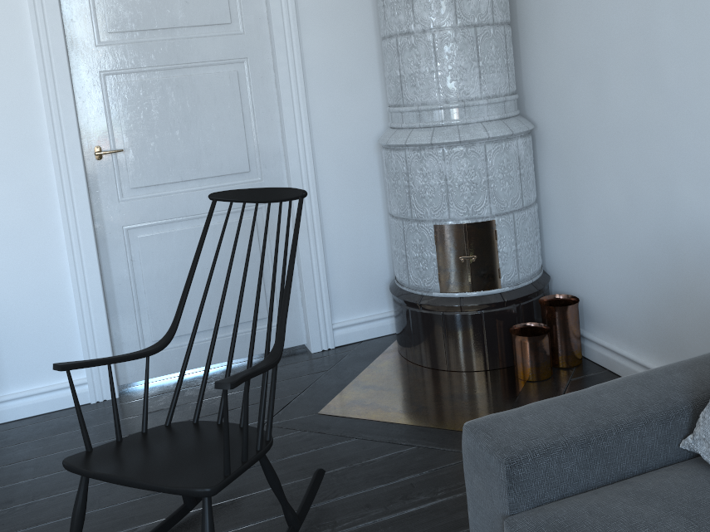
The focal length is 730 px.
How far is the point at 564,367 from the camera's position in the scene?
10.6 feet

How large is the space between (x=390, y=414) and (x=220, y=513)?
0.80 metres

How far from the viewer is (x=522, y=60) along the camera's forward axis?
3325 mm

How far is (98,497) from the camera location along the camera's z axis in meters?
2.68

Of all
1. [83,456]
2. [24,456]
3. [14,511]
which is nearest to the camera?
[83,456]

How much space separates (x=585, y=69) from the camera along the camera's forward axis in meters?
2.91

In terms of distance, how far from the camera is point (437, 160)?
3.13 m

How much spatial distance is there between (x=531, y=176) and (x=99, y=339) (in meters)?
2.10

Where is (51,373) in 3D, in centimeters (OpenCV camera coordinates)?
(-136, 48, 341)

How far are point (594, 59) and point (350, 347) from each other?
6.02ft

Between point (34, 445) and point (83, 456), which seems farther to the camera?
point (34, 445)

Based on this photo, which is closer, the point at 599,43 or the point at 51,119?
the point at 599,43

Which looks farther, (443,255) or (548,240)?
(548,240)

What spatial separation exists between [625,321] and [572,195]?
573 millimetres

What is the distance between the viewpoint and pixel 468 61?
3049 mm

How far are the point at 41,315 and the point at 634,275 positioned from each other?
100 inches

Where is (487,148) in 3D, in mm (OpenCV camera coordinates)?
(568, -501, 3100)

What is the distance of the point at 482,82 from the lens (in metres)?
3.09

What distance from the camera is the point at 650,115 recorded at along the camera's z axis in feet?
8.56

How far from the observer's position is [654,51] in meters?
2.51

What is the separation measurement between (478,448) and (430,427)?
44.1 inches

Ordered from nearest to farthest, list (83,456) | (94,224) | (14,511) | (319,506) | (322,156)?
(83,456) → (319,506) → (14,511) → (94,224) → (322,156)

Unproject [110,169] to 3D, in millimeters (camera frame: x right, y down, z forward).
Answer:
(-1121, -442, 3344)
